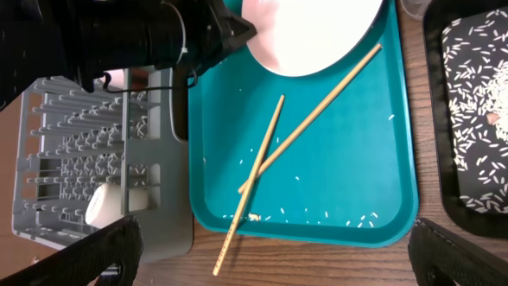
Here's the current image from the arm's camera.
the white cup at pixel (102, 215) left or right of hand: Left
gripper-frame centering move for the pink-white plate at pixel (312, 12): Right by 4 centimetres; up by 6 centimetres
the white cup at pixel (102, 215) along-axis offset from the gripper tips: 21 centimetres
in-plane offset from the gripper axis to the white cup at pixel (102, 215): Left by 22 centimetres; down by 18 centimetres
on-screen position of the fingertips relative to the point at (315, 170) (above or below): Below
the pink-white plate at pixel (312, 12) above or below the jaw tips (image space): Above
